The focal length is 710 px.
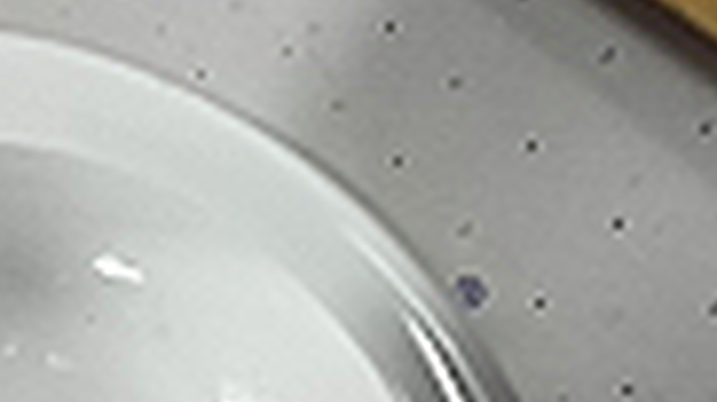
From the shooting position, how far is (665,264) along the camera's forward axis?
0.464 ft

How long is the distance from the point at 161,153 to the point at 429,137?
0.085 m

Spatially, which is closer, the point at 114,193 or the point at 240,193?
the point at 240,193

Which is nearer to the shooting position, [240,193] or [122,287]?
[240,193]

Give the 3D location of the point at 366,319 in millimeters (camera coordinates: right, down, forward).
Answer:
(1, 16, 95)

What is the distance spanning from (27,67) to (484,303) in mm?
108

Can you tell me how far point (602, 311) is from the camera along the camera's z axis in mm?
149

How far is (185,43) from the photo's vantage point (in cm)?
22.1

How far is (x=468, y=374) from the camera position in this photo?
94 mm

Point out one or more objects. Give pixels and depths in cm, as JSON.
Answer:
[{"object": "bowl", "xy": [51, 374], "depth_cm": 15.4}]

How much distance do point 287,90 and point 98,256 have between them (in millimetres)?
78

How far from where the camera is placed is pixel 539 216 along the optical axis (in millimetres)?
156

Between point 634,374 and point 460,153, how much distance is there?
0.061 m

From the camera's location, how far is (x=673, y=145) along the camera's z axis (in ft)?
0.459

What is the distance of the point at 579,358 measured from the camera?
152mm

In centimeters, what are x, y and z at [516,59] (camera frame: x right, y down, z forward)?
(3.5, -3.1, 15.8)

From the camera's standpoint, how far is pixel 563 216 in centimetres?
15.3

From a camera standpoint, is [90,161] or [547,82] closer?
[90,161]
